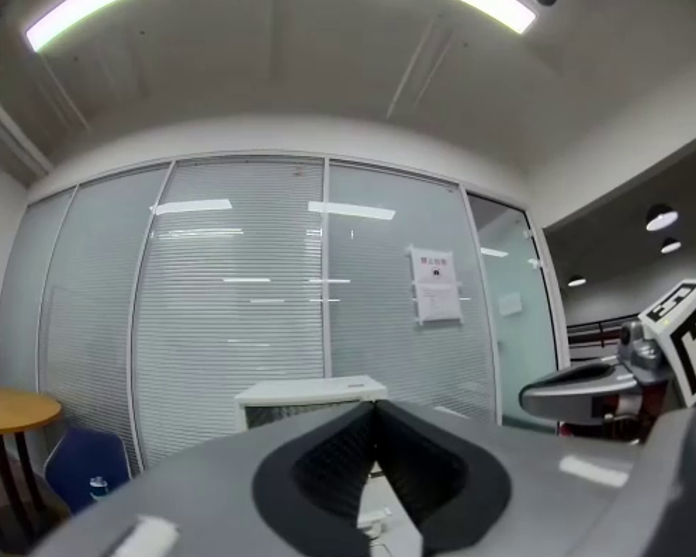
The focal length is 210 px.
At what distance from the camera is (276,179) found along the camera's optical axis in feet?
4.185

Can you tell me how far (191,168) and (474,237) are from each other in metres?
2.052

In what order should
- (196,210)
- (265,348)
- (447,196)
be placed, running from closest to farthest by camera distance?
(265,348) < (196,210) < (447,196)

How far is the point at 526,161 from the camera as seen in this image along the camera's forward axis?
6.087ft

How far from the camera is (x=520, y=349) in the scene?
4.265ft

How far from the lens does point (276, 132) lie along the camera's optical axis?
1.395 meters

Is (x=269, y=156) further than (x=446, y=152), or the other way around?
(x=446, y=152)

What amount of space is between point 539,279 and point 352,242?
1.792 m

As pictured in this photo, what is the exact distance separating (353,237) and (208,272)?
2.677 ft

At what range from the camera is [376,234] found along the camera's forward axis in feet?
4.140

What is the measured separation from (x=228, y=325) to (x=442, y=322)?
1165 millimetres

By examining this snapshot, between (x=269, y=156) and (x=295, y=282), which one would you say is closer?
(x=295, y=282)

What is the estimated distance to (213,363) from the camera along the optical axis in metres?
0.886

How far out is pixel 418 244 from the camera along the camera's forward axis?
50.97 inches

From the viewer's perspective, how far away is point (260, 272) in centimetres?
107.0

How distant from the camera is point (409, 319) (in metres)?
1.128

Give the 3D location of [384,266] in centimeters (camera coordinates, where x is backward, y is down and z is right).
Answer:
(-120.2, -7.1, 20.9)

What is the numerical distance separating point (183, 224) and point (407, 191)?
144.4cm

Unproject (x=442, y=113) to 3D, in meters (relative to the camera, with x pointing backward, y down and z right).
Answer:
(-1.746, -1.701, 0.907)

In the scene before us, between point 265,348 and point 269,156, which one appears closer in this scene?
point 265,348

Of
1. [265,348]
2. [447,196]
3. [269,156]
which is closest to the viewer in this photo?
[265,348]

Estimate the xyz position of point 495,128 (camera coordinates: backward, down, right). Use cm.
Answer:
(-188.3, -181.2, 167.0)

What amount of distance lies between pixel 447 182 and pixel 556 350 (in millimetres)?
1764
